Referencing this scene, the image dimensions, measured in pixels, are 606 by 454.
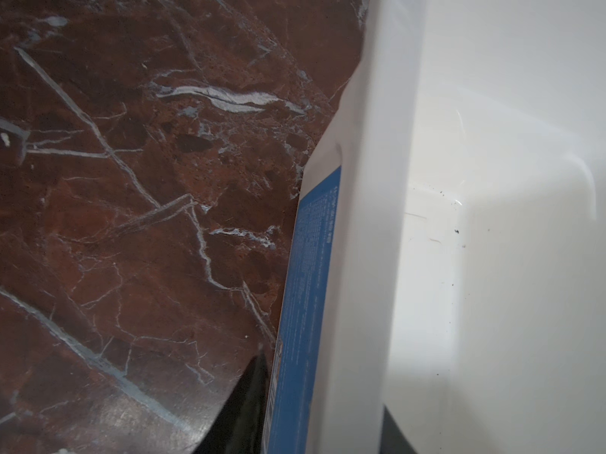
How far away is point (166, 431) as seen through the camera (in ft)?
0.638

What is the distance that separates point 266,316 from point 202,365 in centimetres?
6.0

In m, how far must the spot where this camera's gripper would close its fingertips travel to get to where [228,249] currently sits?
0.139

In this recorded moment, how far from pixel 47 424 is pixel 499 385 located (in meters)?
0.357

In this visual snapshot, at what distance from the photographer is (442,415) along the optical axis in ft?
0.839

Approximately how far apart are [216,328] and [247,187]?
0.369ft

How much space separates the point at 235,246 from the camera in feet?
0.707

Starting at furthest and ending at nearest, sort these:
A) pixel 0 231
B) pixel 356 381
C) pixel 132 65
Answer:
pixel 132 65, pixel 0 231, pixel 356 381

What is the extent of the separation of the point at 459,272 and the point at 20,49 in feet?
1.359

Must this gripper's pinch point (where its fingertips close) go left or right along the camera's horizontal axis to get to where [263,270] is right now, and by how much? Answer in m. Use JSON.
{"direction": "left", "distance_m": 0.034}

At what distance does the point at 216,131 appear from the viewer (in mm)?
217

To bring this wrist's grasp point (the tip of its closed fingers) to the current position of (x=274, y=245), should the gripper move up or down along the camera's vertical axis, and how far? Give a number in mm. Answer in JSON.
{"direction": "up", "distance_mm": 35}

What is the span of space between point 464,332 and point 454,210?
4.68 inches

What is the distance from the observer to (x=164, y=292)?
0.200 metres

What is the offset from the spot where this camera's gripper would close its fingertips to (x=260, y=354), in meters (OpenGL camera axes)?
(-0.036, -0.050, -0.121)

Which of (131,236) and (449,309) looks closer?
(131,236)

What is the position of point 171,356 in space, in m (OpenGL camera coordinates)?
(-0.102, -0.094, -0.198)

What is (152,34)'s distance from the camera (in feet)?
0.685

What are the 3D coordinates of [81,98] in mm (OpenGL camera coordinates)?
(-167, 91, -193)

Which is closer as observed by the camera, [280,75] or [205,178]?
[205,178]

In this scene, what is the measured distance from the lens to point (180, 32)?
0.215 metres

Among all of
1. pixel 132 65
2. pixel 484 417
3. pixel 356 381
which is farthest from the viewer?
pixel 484 417

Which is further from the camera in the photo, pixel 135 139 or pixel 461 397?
pixel 461 397

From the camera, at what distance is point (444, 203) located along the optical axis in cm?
27.1

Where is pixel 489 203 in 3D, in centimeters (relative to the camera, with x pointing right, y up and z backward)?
(18.8, 2.2, -25.5)

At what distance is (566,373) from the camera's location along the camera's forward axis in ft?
0.627

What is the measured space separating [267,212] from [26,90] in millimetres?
191
